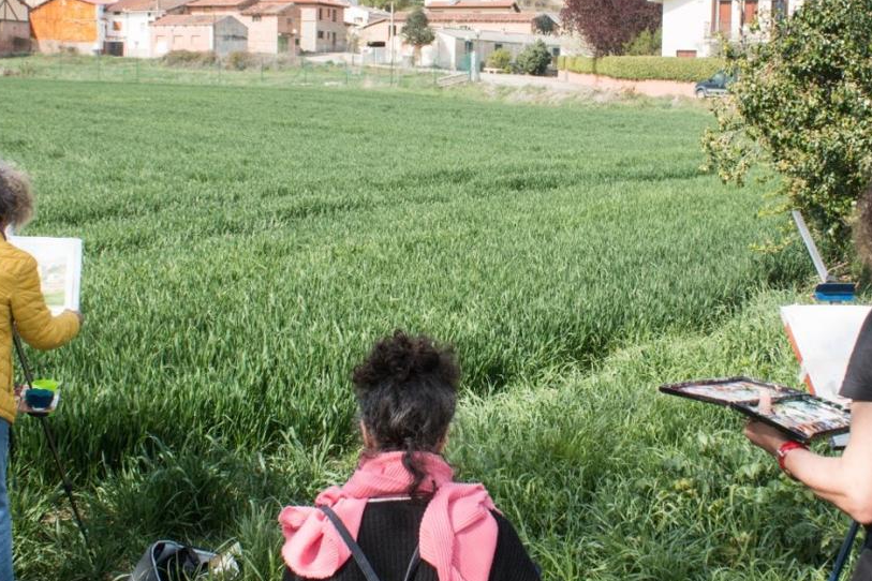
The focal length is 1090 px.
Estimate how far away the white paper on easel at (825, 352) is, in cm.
303.3
